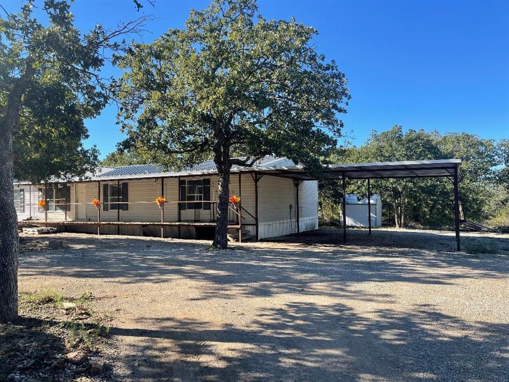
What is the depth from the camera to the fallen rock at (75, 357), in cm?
346.5
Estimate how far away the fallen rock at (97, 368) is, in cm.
324.8
